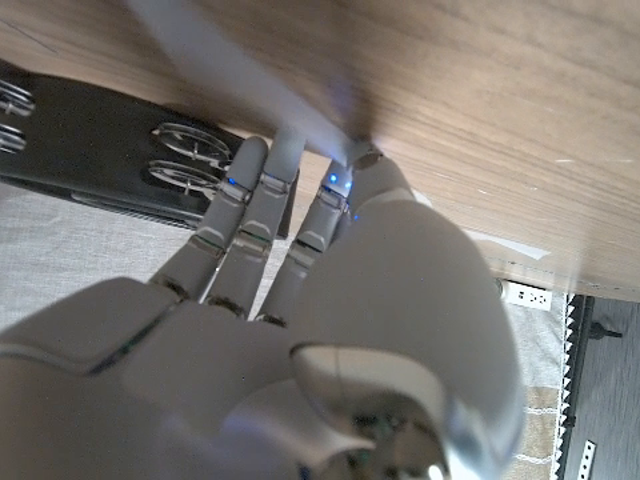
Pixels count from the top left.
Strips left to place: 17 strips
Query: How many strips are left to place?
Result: There are 17 strips left to place.
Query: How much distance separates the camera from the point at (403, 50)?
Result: 87 mm.
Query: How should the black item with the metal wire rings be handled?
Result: Grip it by its solid black body and avoid pulling on or bending the wire rings.
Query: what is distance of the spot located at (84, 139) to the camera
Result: 146 mm.
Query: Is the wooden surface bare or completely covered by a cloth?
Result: The wooden surface is mostly bare, with its grain showing.
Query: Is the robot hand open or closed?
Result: Mostly closed, in a pinch
